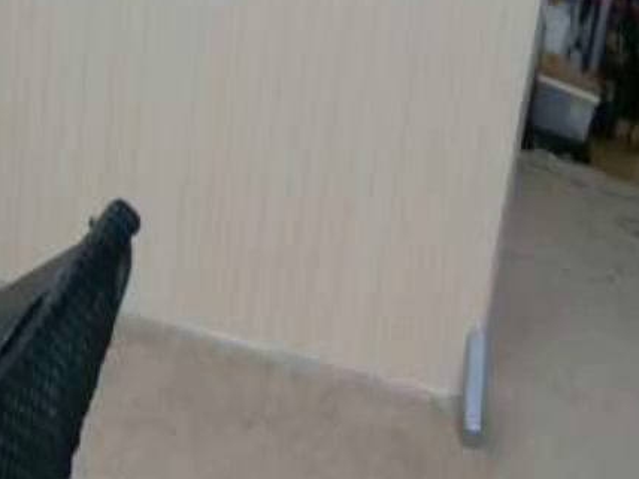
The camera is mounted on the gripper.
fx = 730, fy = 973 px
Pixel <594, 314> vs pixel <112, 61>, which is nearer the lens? Pixel <112, 61>
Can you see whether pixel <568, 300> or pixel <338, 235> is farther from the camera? Pixel <568, 300>
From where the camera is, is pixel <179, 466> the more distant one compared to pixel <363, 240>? No
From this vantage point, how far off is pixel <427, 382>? Roughly 4.3ft
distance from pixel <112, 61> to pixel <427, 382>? Roughly 2.3ft
